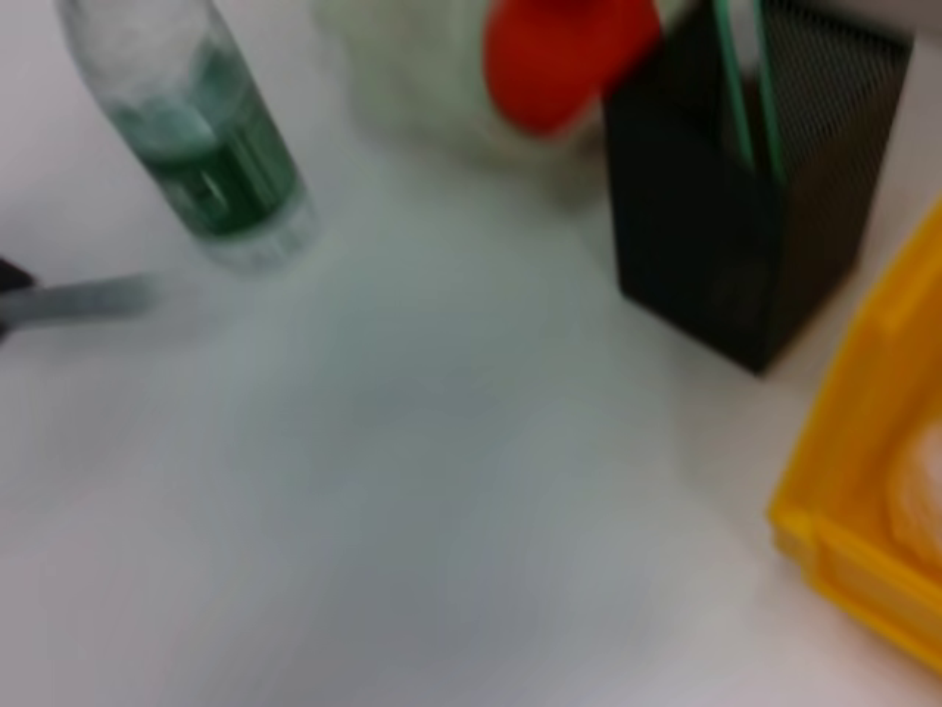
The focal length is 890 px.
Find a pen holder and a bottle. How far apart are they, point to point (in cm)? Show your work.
Pen holder: pixel (736, 193), depth ≈ 28.2 cm
Bottle: pixel (208, 133), depth ≈ 35.8 cm
Gap in the image plane ≈ 19.3 cm
Depth gap = 35.8 − 28.2 = 7.6 cm
Straight-line distance = √(gap in the image plane² + depth gap²) = √(19.3² + 7.6²) = 20.7 cm
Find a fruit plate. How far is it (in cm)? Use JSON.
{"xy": [399, 61], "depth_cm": 45.9}
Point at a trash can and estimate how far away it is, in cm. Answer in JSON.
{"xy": [869, 547], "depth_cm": 25.3}
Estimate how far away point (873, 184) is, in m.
0.32
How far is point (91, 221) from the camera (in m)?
0.47
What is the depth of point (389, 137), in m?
0.46
